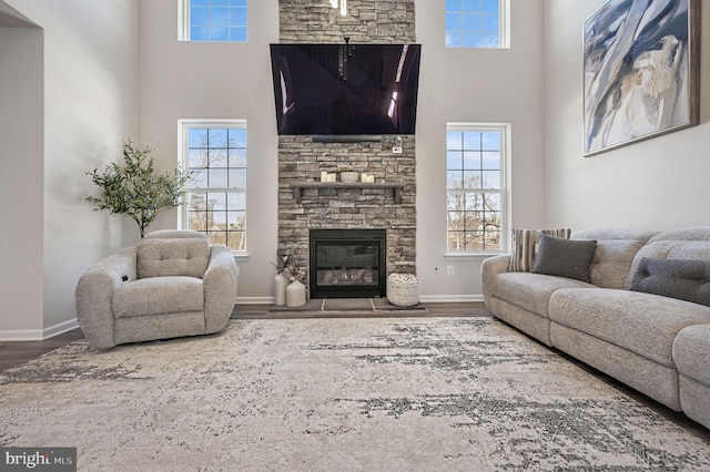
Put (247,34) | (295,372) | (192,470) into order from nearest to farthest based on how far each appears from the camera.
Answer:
1. (192,470)
2. (295,372)
3. (247,34)

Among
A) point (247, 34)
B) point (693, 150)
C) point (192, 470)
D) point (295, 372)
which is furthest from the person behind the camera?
point (247, 34)

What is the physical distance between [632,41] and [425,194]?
240cm

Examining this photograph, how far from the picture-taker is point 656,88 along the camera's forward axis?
2.76m

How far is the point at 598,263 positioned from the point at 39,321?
4.68 metres

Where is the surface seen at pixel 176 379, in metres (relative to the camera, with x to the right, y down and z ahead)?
(-1.06, 0.85, 2.01)

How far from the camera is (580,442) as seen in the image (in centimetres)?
138

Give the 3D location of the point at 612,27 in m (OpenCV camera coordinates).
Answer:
(2.45, -1.99, 3.23)

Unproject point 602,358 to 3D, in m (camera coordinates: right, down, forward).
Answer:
(1.43, 0.71, 1.95)

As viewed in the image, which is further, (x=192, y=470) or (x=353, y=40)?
(x=353, y=40)

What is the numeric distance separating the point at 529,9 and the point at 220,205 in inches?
191

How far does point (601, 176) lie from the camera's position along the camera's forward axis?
137 inches

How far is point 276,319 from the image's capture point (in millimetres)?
3473

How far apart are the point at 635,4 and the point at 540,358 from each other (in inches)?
124

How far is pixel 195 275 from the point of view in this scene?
3.25 m

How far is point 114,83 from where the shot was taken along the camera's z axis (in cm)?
380

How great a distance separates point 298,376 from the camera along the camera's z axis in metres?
2.05

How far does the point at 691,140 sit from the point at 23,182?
5296 millimetres

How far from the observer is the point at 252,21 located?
4.30 m

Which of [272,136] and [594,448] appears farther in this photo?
[272,136]

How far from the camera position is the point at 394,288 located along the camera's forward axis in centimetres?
399

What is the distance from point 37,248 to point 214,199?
1929mm

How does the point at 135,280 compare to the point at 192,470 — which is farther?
the point at 135,280
